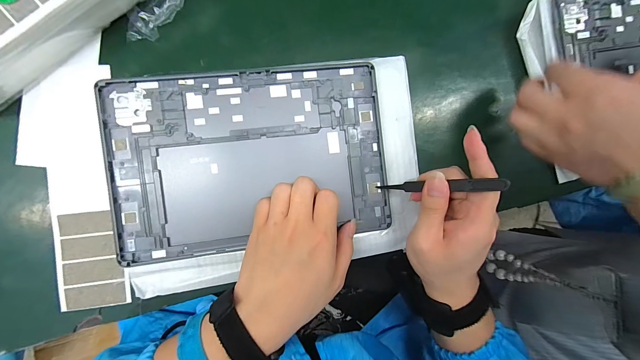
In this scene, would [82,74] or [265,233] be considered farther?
[82,74]

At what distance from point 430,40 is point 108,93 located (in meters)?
0.316

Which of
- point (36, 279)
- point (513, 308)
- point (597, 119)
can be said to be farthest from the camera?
point (513, 308)

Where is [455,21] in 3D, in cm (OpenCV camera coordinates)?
(14.5, -16.9, 29.7)

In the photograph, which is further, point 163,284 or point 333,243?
point 163,284

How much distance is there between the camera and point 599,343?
0.283m

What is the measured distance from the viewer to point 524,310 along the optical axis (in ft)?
1.312

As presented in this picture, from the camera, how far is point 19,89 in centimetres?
23.7

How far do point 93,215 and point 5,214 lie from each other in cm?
6.4

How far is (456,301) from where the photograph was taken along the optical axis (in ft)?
0.823

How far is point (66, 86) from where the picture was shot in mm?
251

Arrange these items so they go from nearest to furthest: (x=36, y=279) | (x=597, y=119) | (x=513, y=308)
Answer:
(x=597, y=119)
(x=36, y=279)
(x=513, y=308)

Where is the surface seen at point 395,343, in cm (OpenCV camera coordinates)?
(9.7, 21.0, 35.7)

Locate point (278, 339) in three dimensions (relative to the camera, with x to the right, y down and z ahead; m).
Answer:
(-0.032, 0.122, 0.211)

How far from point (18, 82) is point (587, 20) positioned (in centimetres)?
54.5

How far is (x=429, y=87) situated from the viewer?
29.2 centimetres

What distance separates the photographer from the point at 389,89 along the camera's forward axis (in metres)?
0.282

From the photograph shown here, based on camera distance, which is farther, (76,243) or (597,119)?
(76,243)

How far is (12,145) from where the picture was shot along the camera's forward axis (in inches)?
9.49

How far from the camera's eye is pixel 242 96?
0.868ft

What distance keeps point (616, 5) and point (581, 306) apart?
329 mm

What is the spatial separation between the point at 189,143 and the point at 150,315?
0.851 ft

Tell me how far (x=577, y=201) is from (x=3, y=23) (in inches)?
36.07
